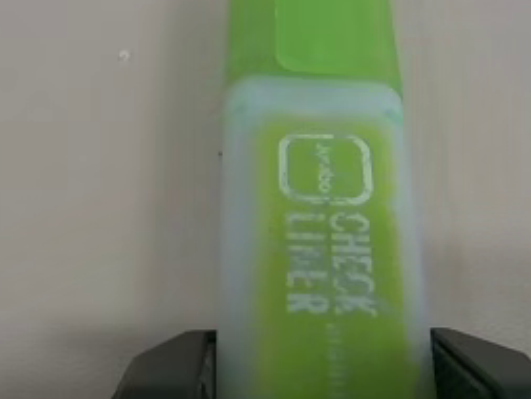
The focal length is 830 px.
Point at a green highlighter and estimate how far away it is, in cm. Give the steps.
Pixel: (332, 395)
Edge pixels: (221, 322), (425, 322)
Size in pixels = 425 - 221 = 204 px
Real size ≈ 2.3 cm
Distance = focal length * real size / size in pixels = 830 * 2.3 / 204 = 9.4 cm
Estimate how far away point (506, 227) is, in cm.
12.0
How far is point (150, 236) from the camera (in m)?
0.114
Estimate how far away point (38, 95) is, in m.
0.128
